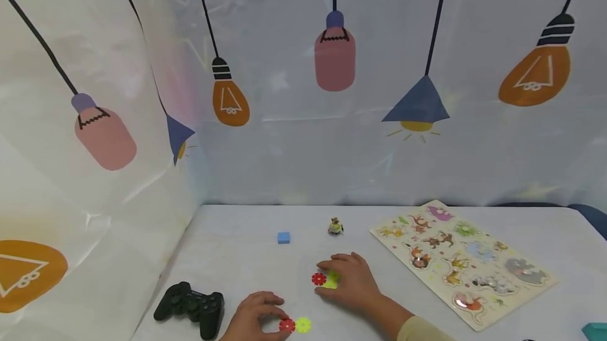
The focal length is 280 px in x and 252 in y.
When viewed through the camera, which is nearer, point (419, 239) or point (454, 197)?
point (419, 239)

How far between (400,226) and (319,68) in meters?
0.464

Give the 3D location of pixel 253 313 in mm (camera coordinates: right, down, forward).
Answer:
(-95, 301, 517)

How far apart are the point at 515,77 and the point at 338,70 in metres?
0.327

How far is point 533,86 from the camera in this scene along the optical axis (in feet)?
1.935

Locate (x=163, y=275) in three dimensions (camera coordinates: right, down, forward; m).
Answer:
(-0.344, 0.288, 0.658)

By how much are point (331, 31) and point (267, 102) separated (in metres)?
0.204

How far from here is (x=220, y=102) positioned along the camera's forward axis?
0.661 metres

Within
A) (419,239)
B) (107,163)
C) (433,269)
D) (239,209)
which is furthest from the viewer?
(239,209)

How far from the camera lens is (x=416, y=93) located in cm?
60.8

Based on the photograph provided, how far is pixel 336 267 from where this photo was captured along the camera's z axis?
579 millimetres

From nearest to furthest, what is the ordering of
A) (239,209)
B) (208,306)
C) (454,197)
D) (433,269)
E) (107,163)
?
1. (107,163)
2. (208,306)
3. (433,269)
4. (454,197)
5. (239,209)

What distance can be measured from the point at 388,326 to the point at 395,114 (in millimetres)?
465

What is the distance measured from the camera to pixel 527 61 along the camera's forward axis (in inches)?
22.01

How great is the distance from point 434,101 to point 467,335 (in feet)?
5.899

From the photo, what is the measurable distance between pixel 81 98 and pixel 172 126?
0.726 ft

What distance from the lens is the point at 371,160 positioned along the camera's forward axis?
0.729 metres

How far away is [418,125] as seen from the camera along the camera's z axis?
2.156 feet

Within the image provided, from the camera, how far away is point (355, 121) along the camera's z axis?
0.649m

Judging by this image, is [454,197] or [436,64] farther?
[454,197]

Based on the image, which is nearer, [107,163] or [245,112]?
[107,163]

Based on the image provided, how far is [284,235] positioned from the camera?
0.729 meters

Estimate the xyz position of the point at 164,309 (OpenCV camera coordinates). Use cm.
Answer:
(-29.0, 32.3, 55.5)
